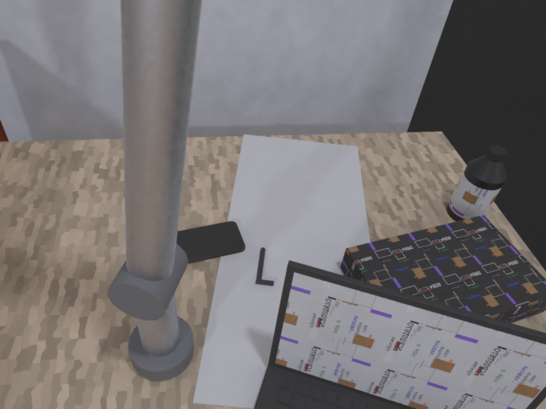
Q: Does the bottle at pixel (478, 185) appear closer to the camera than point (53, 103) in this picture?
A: yes
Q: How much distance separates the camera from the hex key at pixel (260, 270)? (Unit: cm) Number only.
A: 71.7
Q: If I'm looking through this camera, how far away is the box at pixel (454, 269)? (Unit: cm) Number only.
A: 69.5
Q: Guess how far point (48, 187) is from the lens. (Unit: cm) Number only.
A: 82.7
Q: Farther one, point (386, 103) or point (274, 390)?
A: point (386, 103)
